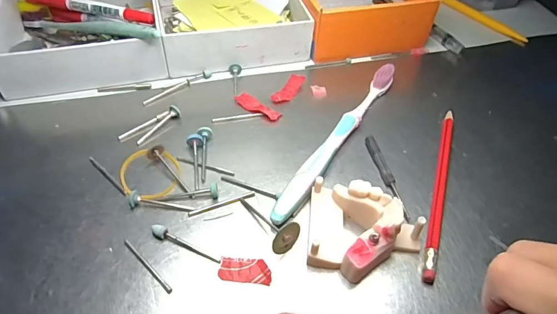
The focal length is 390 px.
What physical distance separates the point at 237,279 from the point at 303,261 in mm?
39

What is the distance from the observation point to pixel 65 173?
26.6 cm

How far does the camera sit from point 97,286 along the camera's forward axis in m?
0.21

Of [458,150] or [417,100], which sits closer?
[458,150]

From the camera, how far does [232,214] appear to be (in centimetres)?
24.6

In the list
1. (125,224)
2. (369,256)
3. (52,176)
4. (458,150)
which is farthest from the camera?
(458,150)

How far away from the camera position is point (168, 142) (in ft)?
0.94

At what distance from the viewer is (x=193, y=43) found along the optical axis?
32.4 cm

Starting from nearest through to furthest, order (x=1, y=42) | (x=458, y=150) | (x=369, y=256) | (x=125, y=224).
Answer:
(x=369, y=256) → (x=125, y=224) → (x=458, y=150) → (x=1, y=42)

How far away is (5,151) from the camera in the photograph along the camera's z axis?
0.28m

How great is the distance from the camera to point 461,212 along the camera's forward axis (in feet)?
0.84

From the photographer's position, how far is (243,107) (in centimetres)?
31.5

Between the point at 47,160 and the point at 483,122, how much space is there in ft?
1.09

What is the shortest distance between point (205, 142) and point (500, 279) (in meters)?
0.20

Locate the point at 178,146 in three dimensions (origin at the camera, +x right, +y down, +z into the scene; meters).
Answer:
(-0.073, -0.007, 0.284)

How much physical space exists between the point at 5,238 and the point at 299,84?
9.29 inches

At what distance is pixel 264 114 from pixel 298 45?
88 mm

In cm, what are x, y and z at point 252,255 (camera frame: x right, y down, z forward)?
(-1.5, 5.7, 22.7)

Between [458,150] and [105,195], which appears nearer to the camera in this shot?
[105,195]

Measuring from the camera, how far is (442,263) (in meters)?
0.23

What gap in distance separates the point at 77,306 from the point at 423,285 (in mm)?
189

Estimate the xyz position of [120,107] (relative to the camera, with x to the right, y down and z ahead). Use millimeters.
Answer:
(-126, -39, 312)
